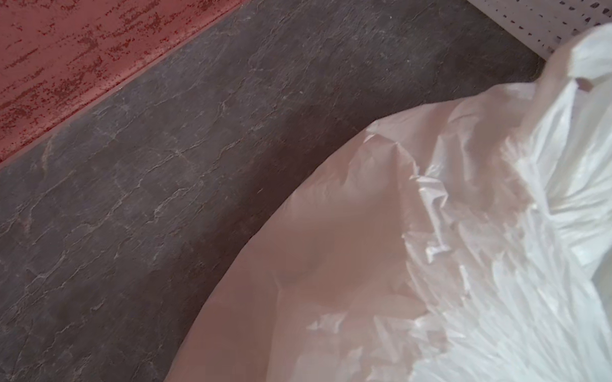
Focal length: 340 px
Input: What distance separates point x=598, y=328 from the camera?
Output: 9.0 centimeters
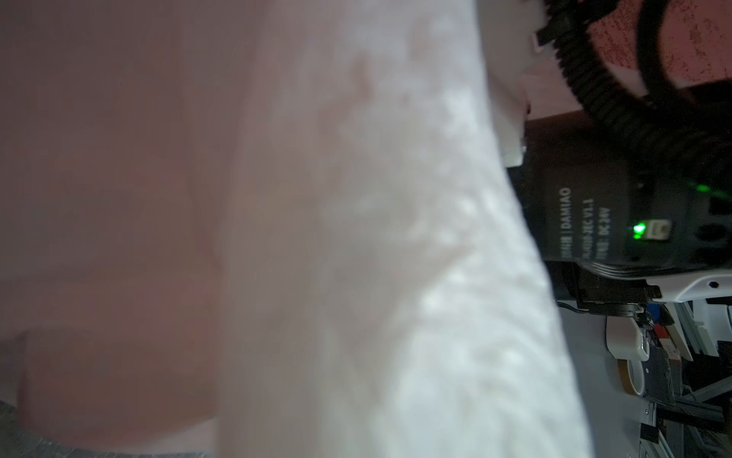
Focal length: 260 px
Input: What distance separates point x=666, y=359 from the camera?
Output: 65.3 centimeters
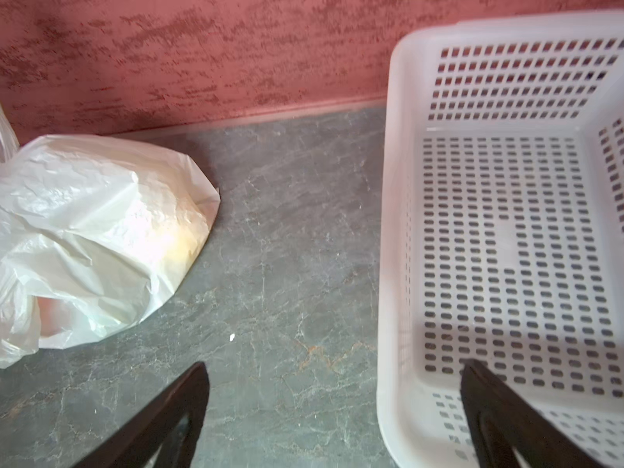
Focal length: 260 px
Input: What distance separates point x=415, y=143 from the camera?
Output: 32.5 centimeters
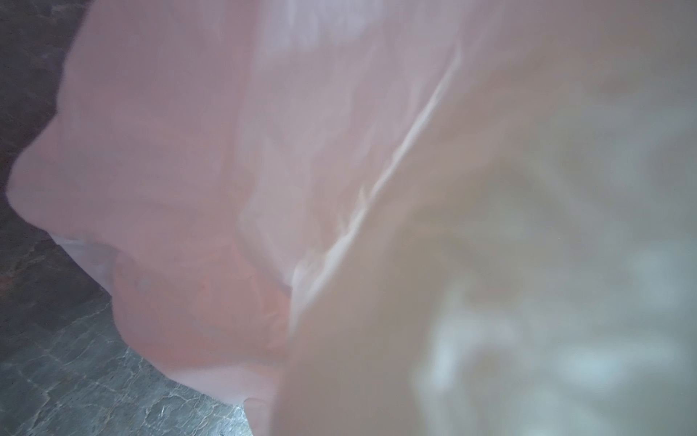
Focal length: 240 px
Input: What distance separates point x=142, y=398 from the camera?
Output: 18.0 centimeters
